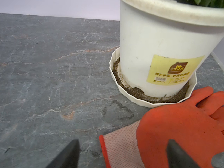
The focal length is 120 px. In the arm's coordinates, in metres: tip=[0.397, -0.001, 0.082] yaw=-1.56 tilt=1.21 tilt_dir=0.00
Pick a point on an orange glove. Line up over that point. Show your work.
Orange glove: pixel (189, 120)
Spot straight below the gripper: (119, 161)
Gap right in the image ≈ 0.097 m
Gap up in the image ≈ 0.045 m
Image right, in the arm's axes = (cos(yaw), sin(yaw)) = (cos(-1.56), sin(-1.56)) = (0.011, -1.000)
Image up, in the arm's axes = (-sin(yaw), cos(yaw)) = (1.000, 0.011)
Move = gap right * image right + gap up * image up = 0.097 * (0.011, -1.000) + 0.045 * (1.000, 0.011) = (0.046, -0.097) m
Target = tip + move = (0.397, -0.001) + (0.046, -0.097) = (0.443, -0.098) m
Distance to move = sqrt(0.046^2 + (-0.097)^2) = 0.107 m
Lined up before the move (within 0.02 m)? 0.107 >= 0.02, so no
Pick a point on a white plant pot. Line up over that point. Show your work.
White plant pot: pixel (162, 46)
Spot straight below the gripper: (119, 161)
Gap right in the image ≈ 0.042 m
Gap up in the image ≈ 0.083 m
Image right, in the arm's axes = (cos(yaw), sin(yaw)) = (cos(-1.56), sin(-1.56)) = (0.011, -1.000)
Image up, in the arm's axes = (-sin(yaw), cos(yaw)) = (1.000, 0.011)
Move = gap right * image right + gap up * image up = 0.042 * (0.011, -1.000) + 0.083 * (1.000, 0.011) = (0.083, -0.041) m
Target = tip + move = (0.397, -0.001) + (0.083, -0.041) = (0.480, -0.042) m
Distance to move = sqrt(0.083^2 + (-0.041)^2) = 0.093 m
Lined up before the move (within 0.02 m)? 0.093 >= 0.02, so no
